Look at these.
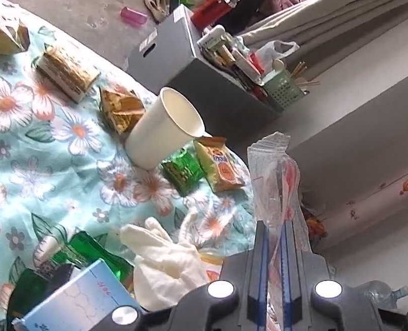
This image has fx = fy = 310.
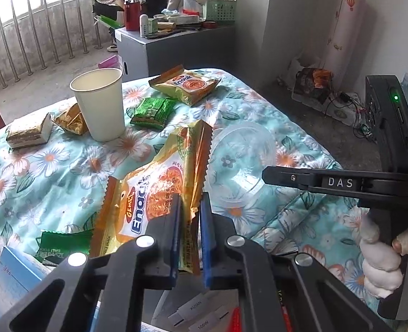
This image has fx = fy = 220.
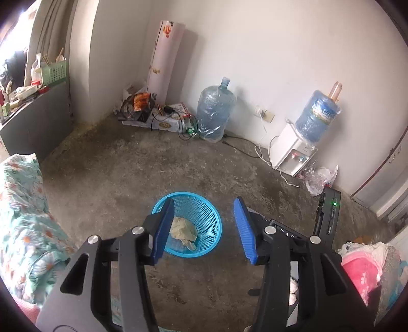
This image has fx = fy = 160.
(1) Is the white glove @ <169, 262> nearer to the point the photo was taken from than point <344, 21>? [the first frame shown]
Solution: Yes
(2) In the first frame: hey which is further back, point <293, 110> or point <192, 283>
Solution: Point <293, 110>
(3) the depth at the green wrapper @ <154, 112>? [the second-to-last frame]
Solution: 304 millimeters
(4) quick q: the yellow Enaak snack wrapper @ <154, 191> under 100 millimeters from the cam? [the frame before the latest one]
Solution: No
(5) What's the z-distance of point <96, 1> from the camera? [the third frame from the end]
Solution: 1421 millimeters
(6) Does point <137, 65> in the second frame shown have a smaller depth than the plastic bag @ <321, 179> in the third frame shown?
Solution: Yes
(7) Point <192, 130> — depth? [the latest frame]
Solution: 1172 millimeters
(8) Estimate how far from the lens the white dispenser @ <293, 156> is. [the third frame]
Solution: 1136 millimeters
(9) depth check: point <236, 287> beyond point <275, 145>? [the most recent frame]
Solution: No
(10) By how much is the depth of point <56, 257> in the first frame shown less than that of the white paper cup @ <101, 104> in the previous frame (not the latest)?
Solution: 36 millimeters
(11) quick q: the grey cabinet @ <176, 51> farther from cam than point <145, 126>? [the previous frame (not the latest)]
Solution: Yes
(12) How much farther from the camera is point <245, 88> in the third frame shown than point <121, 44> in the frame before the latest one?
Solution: 200 millimeters
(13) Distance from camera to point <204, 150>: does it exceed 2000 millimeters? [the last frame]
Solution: No
